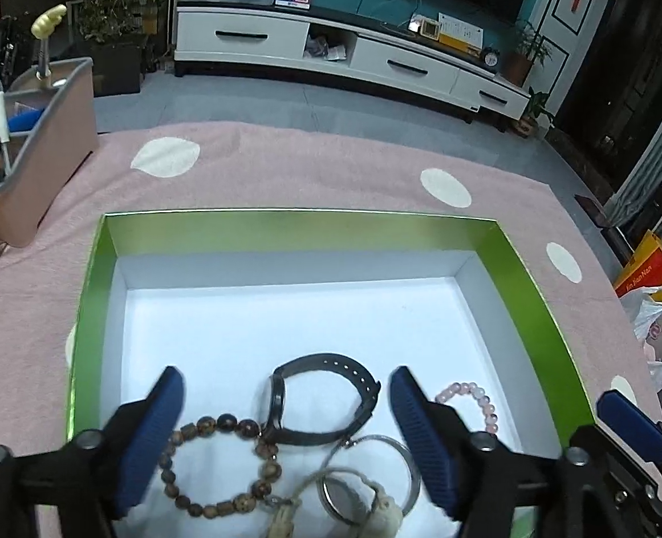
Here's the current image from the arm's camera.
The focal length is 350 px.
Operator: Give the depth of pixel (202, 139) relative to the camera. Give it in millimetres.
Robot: Roughly 334 mm
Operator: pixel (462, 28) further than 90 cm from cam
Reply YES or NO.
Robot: YES
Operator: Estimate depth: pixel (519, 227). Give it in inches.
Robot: Roughly 16.2 in
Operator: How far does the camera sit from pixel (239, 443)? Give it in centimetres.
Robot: Roughly 17.4 cm
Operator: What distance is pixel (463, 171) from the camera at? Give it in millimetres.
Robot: Roughly 453 mm
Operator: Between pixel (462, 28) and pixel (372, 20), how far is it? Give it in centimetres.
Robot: Roughly 59.2 cm
